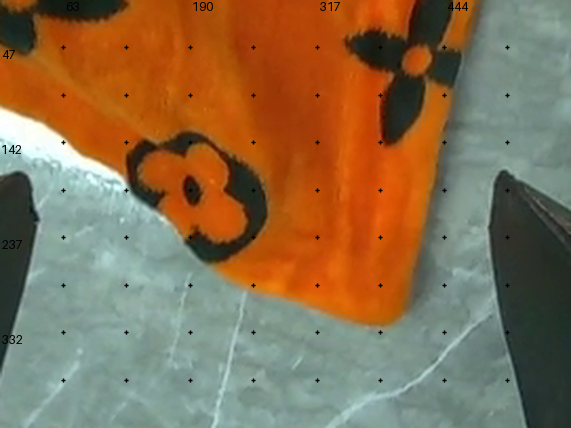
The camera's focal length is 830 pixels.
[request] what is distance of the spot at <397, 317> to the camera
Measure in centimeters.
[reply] Approx. 30.5 cm.
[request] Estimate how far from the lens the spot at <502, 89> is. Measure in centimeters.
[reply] Approx. 28.7 cm.
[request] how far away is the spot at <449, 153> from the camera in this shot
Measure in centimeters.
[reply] Approx. 29.6 cm.
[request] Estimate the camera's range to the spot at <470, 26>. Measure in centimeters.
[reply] Approx. 28.5 cm.
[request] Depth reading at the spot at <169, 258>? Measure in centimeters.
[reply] Approx. 32.5 cm.
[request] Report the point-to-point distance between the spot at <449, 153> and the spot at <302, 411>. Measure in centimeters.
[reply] Approx. 11.4 cm.
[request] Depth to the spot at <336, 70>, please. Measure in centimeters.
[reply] Approx. 28.6 cm.
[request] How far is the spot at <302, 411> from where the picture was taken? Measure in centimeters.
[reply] Approx. 32.8 cm.
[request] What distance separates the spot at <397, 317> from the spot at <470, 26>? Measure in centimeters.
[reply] Approx. 10.7 cm.
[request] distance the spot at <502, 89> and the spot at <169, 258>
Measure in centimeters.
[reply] Approx. 14.0 cm.
